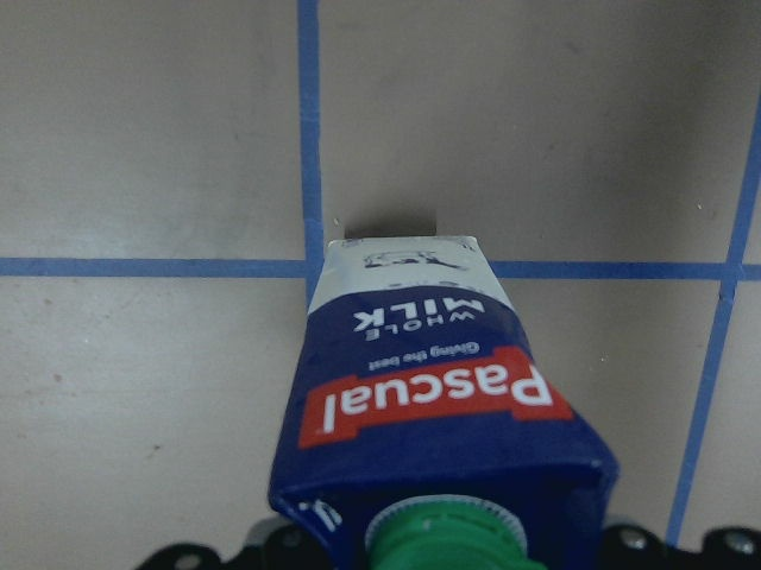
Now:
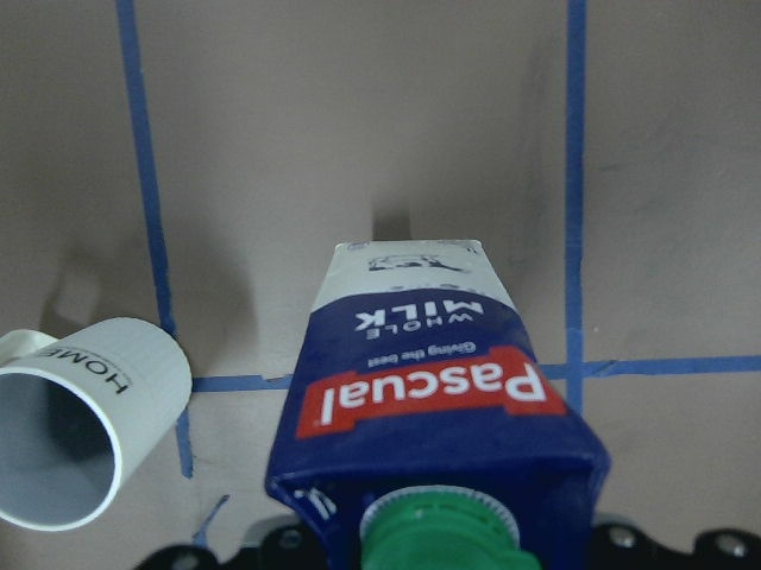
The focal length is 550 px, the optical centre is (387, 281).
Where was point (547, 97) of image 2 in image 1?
out of view
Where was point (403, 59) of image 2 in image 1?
out of view
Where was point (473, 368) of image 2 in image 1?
moved
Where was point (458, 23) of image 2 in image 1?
out of view
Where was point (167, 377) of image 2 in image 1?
out of view
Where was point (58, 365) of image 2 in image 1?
out of view
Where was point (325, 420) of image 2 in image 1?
moved
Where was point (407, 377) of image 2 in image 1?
moved
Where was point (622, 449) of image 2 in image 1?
hidden
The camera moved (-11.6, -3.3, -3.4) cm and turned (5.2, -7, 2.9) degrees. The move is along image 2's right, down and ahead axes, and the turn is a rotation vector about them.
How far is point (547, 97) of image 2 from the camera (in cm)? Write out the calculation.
Same point in image 1: out of view, so can't triangulate
Depth by eye ≈ 30.2 cm
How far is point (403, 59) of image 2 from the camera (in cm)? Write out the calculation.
Same point in image 1: out of view, so can't triangulate
Depth by eye ≈ 30.1 cm
